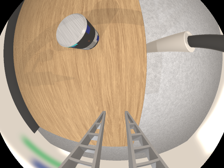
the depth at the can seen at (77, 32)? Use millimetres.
103 mm
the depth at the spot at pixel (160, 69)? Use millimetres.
874 mm
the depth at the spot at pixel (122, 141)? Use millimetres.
382 mm
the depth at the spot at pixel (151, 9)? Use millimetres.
575 mm
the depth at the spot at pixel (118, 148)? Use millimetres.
1702 mm
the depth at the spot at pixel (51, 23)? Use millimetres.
170 mm
